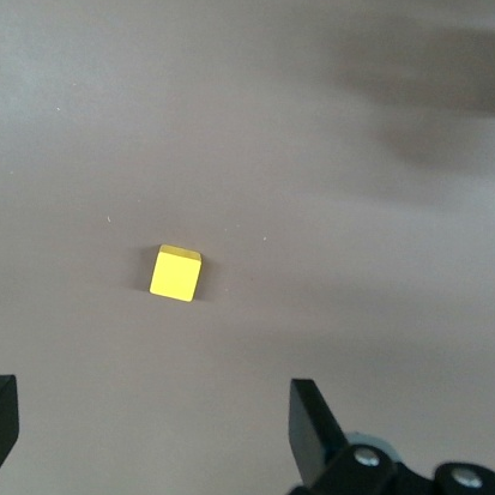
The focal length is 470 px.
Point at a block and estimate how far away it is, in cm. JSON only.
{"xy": [175, 273], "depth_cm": 53.2}
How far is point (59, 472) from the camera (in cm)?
61.9
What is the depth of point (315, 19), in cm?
53.0
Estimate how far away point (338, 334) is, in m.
0.585
